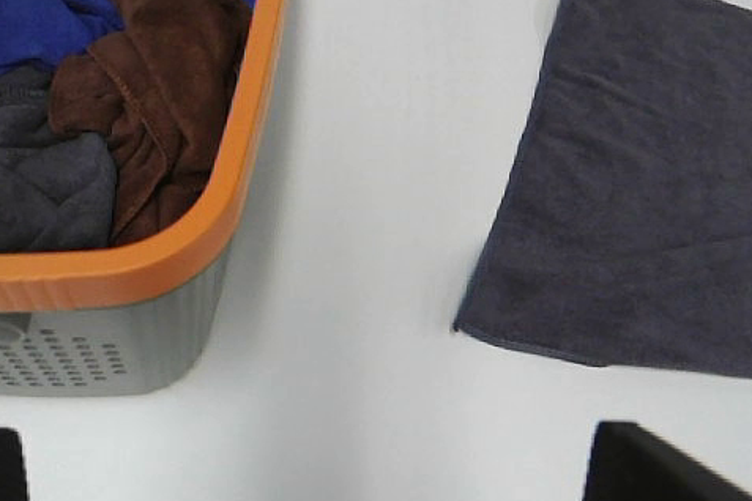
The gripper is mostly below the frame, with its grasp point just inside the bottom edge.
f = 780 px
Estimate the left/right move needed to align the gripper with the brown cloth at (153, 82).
74 millimeters left
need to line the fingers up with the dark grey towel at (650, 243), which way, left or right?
right
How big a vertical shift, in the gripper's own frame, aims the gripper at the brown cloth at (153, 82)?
23 millimeters up
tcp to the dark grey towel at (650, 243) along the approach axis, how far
about 358 millimeters
